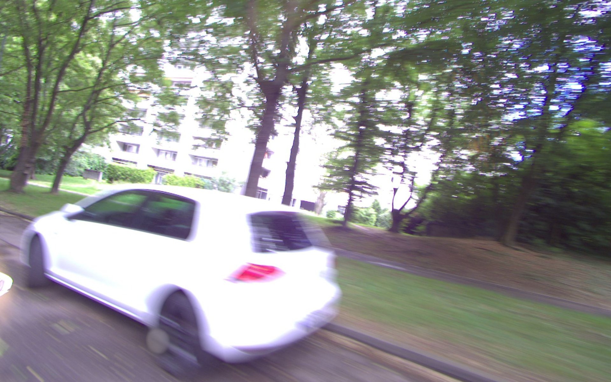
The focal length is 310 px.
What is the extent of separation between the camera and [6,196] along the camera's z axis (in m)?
11.0

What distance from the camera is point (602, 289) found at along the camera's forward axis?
928 cm

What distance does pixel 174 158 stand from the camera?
47491 mm

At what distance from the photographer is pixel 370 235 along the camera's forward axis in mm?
15016

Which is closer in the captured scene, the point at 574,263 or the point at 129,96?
the point at 574,263

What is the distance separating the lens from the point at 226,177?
37.2 m

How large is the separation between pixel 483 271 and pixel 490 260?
1.31 metres

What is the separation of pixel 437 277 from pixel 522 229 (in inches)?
392

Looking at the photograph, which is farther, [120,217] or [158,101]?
[158,101]

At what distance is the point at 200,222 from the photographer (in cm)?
268

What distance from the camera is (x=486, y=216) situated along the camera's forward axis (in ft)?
57.8

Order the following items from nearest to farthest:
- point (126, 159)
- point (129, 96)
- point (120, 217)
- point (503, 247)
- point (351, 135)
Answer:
1. point (120, 217)
2. point (503, 247)
3. point (351, 135)
4. point (129, 96)
5. point (126, 159)

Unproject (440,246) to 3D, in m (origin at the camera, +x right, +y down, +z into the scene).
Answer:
(5.60, 1.90, 13.18)

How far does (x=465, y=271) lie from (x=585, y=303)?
9.65 ft

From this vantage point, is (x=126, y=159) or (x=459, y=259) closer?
(x=459, y=259)

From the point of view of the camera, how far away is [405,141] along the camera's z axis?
56.3ft

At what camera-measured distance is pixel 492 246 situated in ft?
43.4

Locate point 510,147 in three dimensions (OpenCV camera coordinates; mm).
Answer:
(9617, -2366, 14815)

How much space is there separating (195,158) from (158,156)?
6.43m

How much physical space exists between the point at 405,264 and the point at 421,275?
172 centimetres

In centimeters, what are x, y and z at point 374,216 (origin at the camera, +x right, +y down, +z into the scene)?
(1017, 252, 4722)

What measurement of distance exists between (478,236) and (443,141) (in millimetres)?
6925

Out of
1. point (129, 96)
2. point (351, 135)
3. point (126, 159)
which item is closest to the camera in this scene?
point (351, 135)
